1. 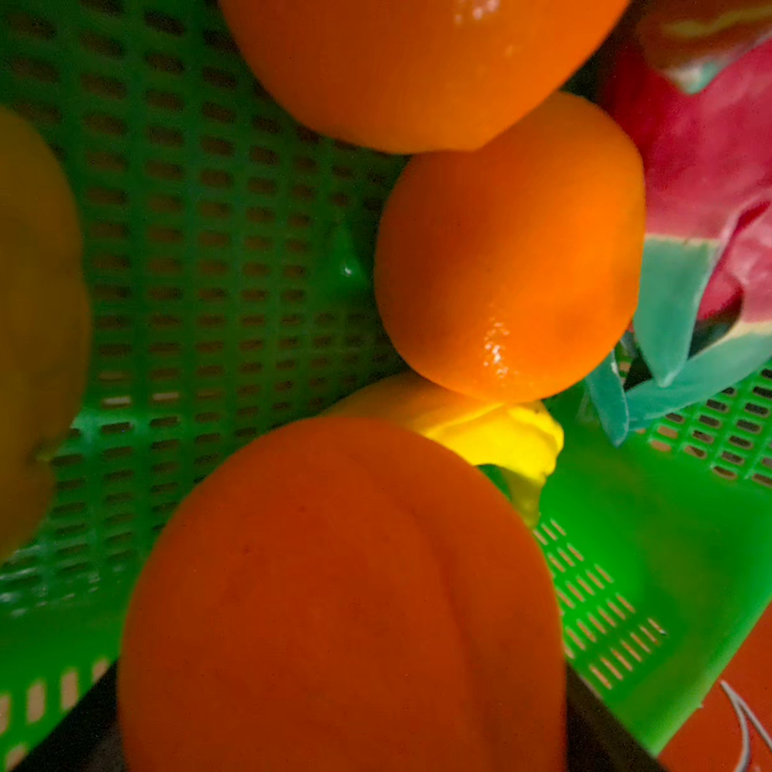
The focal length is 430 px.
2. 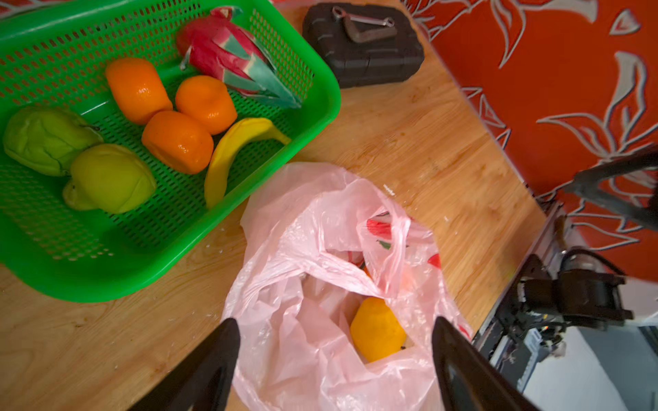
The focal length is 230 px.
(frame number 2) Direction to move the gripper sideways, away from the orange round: right.
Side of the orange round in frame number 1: right.
